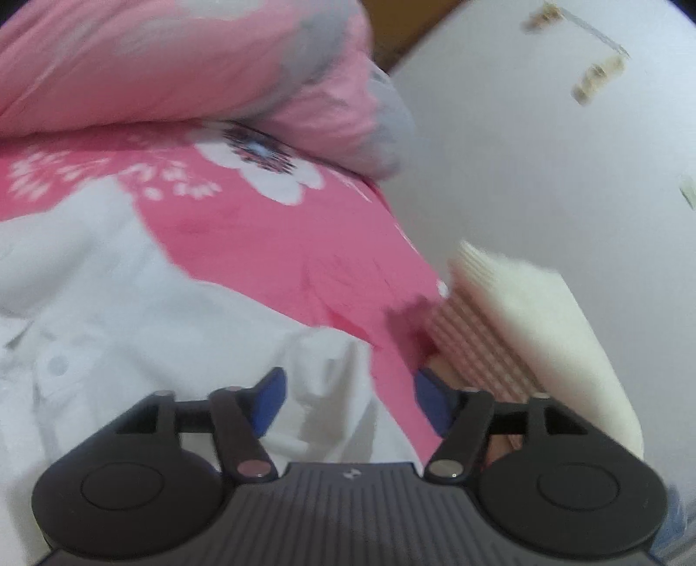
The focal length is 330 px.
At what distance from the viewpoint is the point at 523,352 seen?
25.8 centimetres

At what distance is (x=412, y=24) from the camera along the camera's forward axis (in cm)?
120.2

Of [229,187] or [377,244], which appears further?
[377,244]

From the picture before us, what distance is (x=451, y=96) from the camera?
118.4cm

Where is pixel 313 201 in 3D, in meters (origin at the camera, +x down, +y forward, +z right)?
(-0.126, 0.405, -0.047)

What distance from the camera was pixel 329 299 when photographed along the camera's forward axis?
0.973 feet

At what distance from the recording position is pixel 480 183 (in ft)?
3.77

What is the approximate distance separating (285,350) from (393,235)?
37.5cm

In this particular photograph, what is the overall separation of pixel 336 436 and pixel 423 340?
21.7 centimetres

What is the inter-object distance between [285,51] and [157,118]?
14.8 cm

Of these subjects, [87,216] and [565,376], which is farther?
[565,376]

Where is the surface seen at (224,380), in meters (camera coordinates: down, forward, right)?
(0.044, 0.163, -0.068)

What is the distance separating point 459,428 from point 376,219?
472mm

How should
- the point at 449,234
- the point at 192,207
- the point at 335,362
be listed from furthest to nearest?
the point at 449,234
the point at 192,207
the point at 335,362

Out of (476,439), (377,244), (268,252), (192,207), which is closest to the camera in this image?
(476,439)

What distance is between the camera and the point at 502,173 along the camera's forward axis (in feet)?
3.59

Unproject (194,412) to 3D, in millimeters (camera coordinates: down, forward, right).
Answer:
(34, 85, -46)

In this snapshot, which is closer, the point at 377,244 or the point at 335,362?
the point at 335,362

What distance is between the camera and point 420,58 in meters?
1.25

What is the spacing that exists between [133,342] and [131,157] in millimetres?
186

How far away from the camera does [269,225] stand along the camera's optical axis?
0.994 ft

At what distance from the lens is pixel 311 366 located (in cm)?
19.2

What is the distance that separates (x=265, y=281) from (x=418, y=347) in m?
0.19
